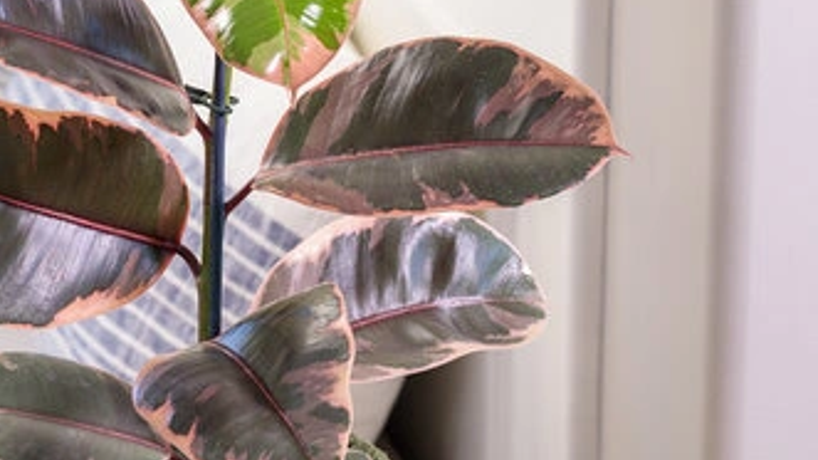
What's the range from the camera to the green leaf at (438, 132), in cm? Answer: Approximately 134.0 cm
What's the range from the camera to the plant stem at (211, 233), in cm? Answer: Approximately 137.4 cm
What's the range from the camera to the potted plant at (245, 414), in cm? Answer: Approximately 129.1 cm
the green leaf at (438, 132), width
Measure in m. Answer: Approximately 0.067 m
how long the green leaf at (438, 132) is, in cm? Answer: Approximately 13.4 cm
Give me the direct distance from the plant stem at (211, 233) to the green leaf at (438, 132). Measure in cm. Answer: Approximately 10.4 cm
